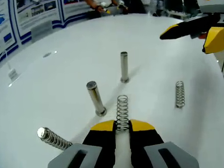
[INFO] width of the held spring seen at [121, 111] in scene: 1.7 centimeters
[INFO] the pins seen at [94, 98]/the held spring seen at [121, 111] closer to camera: The pins
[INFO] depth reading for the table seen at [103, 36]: 43.2 centimeters
